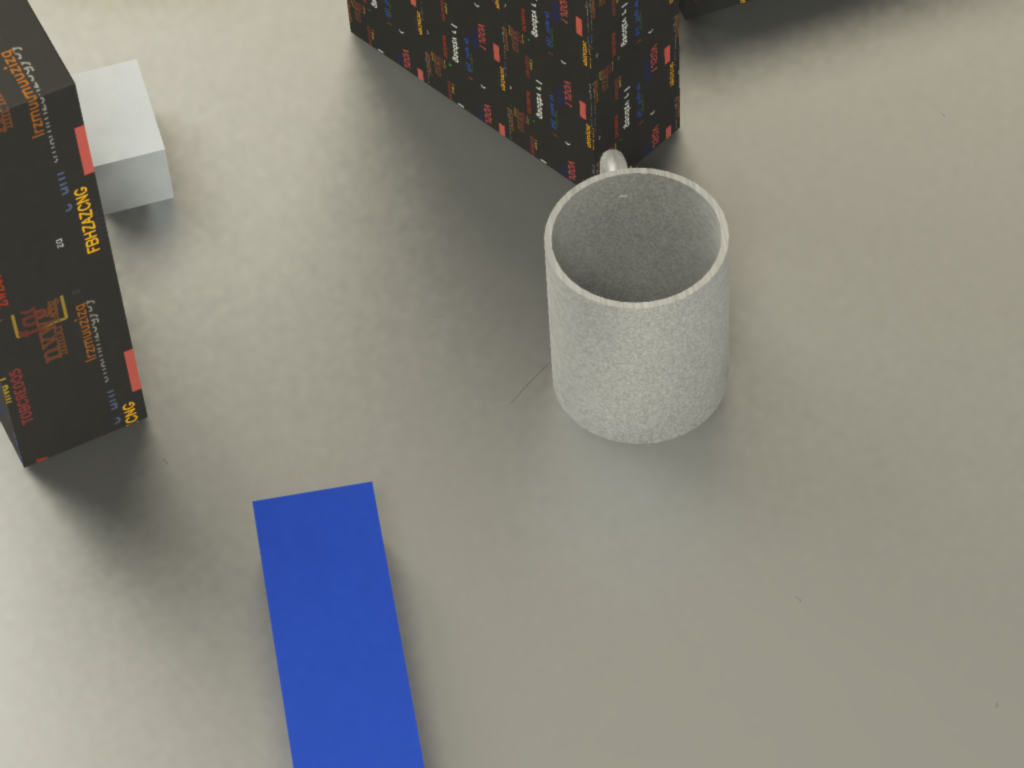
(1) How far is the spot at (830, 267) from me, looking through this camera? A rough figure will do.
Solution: 1.5 meters.
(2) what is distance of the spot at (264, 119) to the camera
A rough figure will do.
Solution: 1.6 meters.
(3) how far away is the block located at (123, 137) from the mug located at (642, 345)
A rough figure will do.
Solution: 0.3 meters.
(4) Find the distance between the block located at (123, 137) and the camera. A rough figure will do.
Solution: 1.5 meters.
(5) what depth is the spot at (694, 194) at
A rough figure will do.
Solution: 1.4 meters.
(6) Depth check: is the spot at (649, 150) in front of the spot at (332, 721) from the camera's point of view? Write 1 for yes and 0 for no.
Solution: 0
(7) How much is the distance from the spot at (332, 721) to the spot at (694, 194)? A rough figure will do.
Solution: 0.3 meters.
